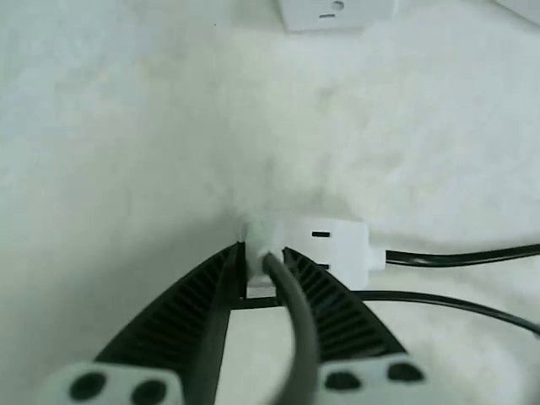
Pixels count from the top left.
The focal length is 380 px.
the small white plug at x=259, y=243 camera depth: 13.7 cm.
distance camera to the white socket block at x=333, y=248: 15.5 cm.
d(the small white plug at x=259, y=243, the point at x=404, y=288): 6.5 cm.
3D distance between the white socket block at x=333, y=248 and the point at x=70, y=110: 12.5 cm.
